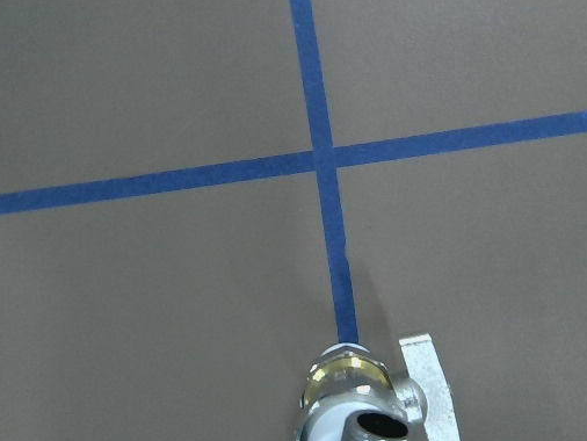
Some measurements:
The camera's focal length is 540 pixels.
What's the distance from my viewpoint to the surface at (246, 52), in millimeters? It's about 261 mm away.
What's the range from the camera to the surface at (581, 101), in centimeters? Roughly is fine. Depth: 25 cm.
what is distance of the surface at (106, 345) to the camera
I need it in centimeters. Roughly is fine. 27 cm or so.
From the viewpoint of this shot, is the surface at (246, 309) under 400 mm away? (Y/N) Y
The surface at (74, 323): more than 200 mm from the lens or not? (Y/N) Y
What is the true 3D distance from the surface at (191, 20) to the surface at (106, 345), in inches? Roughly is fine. Estimated: 7 in.
